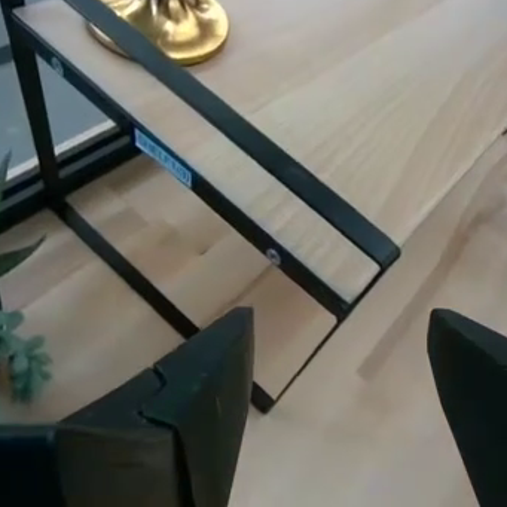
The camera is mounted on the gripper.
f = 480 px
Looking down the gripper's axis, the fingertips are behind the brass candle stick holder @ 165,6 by 14.4 cm.
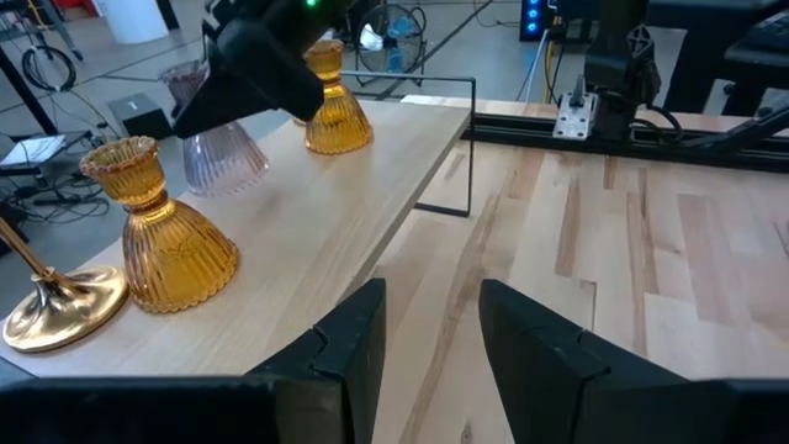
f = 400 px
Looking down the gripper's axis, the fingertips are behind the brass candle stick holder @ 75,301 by 11.0 cm.
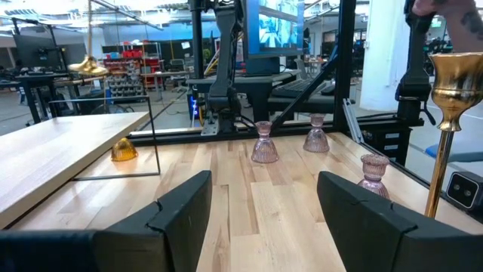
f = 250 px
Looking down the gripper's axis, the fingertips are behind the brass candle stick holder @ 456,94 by 4.2 cm.
